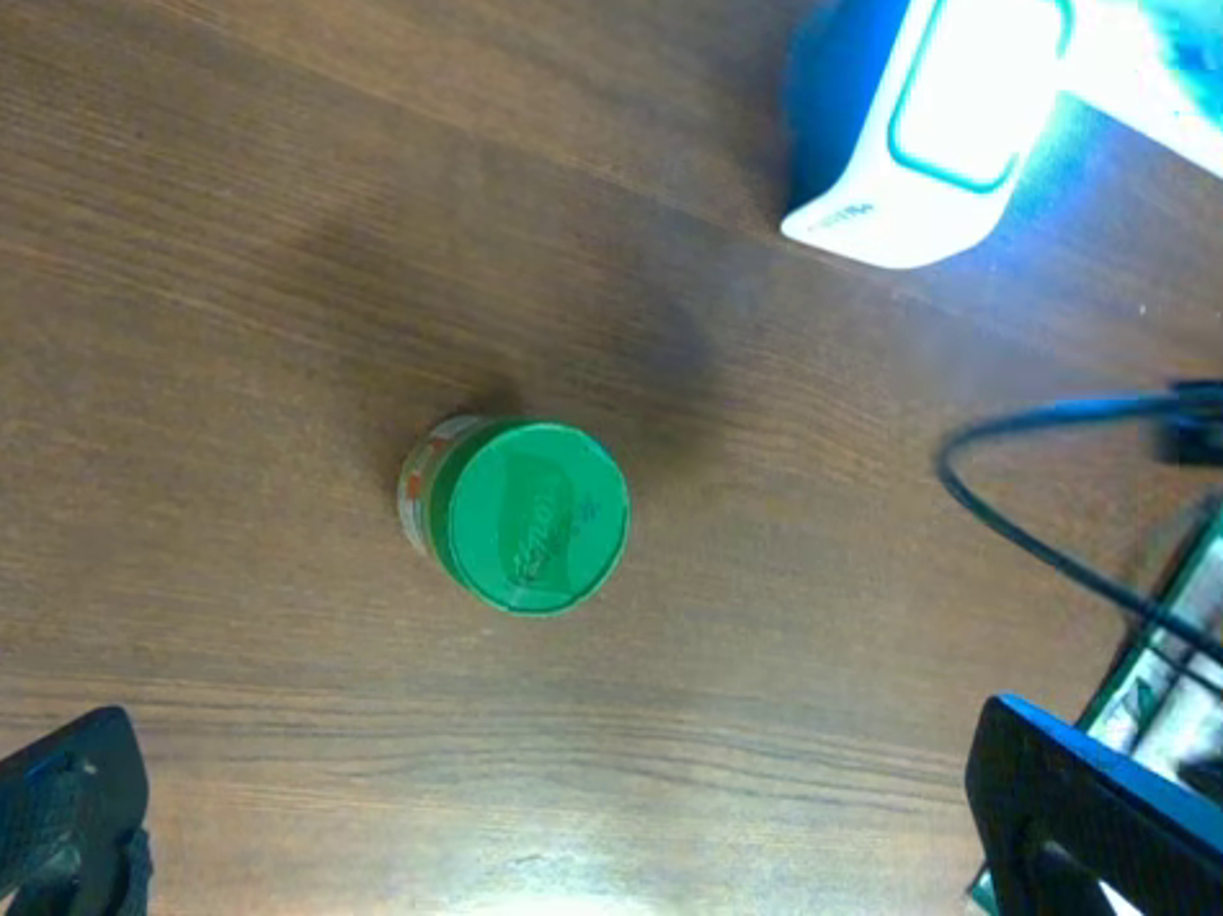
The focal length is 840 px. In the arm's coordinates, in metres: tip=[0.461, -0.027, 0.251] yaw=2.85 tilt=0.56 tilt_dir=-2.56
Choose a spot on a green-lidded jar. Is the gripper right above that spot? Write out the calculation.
Green-lidded jar: pixel (527, 514)
Where the gripper would land: (318, 515)
Offset right in the image ≈ 0.059 m
Offset up in the image ≈ 0.007 m
Image right, in the arm's axes = (cos(yaw), sin(yaw)) = (cos(2.85), sin(2.85)) = (-0.958, 0.287)
Image up, in the arm's axes = (-sin(yaw), cos(yaw)) = (-0.287, -0.958)
Move = offset right × image right + offset up × image up = 0.059 × (-0.958, 0.287) + 0.007 × (-0.287, -0.958) = (-0.059, 0.010) m
New position = tip + move = (0.461, -0.027) + (-0.059, 0.010) = (0.402, -0.017) m
Length of the move = √((-0.059)² + 0.010²) = 0.060 m
Lined up (within 0.02 m)? 0.060 ≥ 0.02, so no
